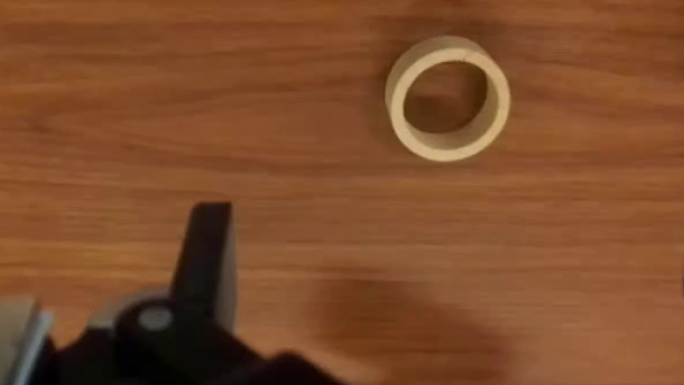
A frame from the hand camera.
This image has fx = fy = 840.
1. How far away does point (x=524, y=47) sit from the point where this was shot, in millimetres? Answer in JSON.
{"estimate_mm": 291}
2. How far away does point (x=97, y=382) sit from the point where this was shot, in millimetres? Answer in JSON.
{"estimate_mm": 111}
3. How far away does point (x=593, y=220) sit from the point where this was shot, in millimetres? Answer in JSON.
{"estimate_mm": 324}
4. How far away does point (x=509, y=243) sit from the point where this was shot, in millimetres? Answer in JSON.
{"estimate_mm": 326}
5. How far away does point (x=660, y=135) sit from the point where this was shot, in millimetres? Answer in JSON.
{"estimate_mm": 309}
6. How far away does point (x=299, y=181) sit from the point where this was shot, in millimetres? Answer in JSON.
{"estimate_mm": 308}
